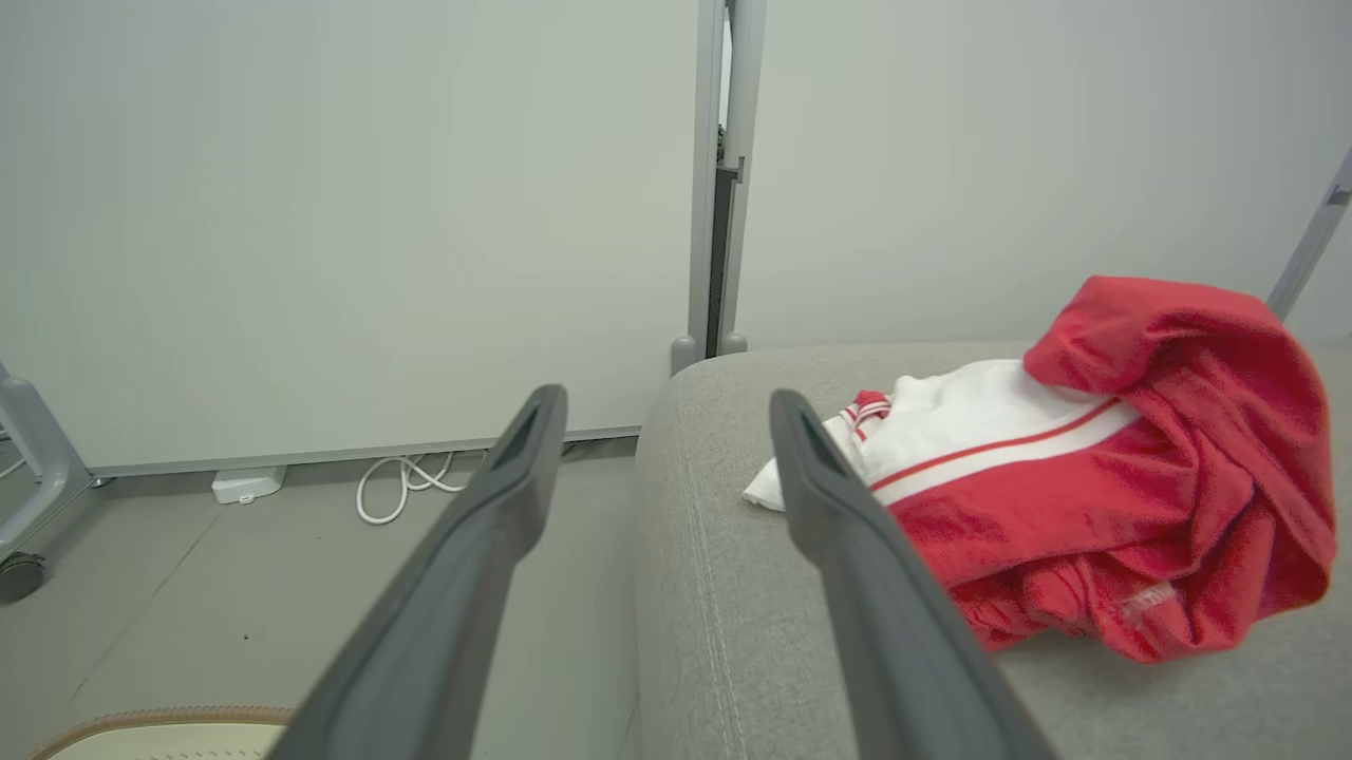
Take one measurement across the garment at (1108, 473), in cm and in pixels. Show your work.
Actual span ≈ 14.7 cm
Edges: (1041, 339), (1198, 652)
Apparent span = √((1198 − 1041)² + (652 − 339)²) = 350 px
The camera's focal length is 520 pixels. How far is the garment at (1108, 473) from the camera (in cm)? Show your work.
Distance from the camera = focal length × actual span ÷ apparent span = 520 × 14.7 ÷ 350 = 21.8 cm
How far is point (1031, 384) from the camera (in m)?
0.262
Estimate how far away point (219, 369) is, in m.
0.712
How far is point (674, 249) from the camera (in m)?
0.726
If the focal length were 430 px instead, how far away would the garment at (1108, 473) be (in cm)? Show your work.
Distance from the camera = focal length × actual span ÷ apparent span = 430 × 14.7 ÷ 350 = 18.1 cm
